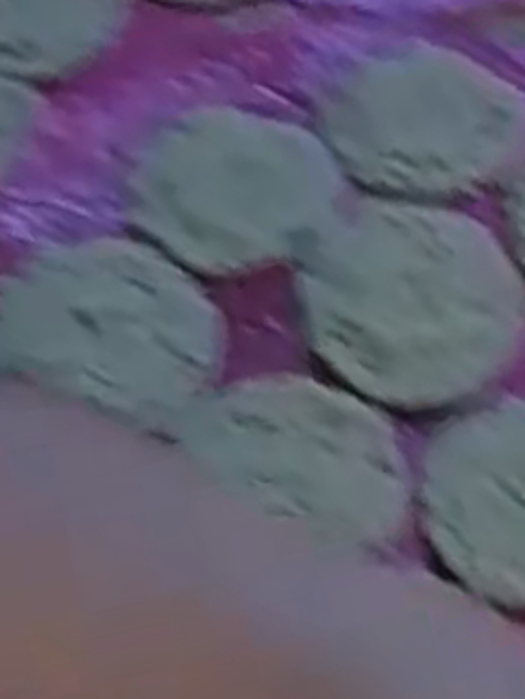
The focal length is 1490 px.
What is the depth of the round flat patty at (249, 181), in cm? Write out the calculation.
Edge pixels: (128, 191), (342, 191)
Actual span ~ 8.2 cm
Span in pixels = 342 - 128 = 214 px
Distance = focal length * actual span / span in pixels = 1490 * 8.2 / 214 = 57.1 cm
